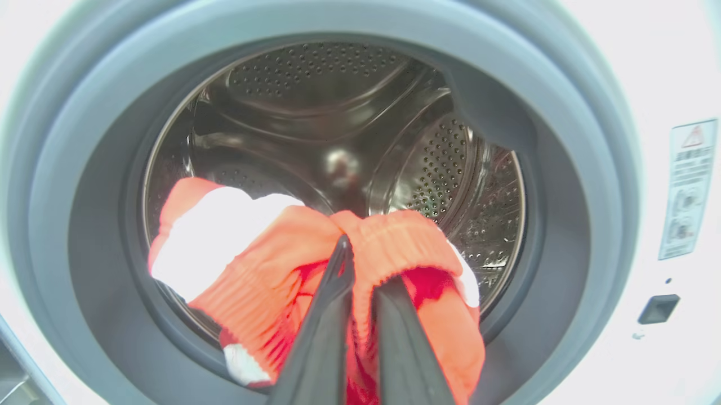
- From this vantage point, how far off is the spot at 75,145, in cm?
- 11.4 cm.
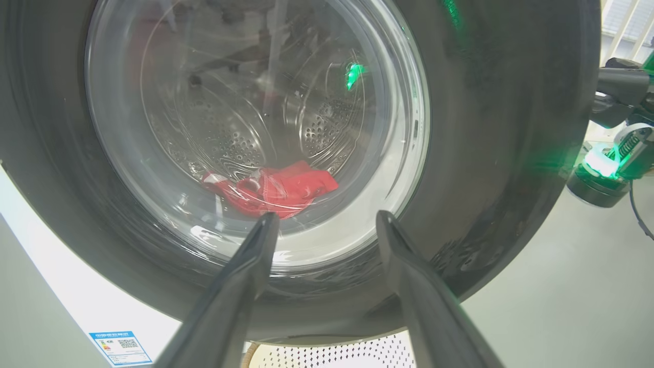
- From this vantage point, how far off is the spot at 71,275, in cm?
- 32.0 cm.
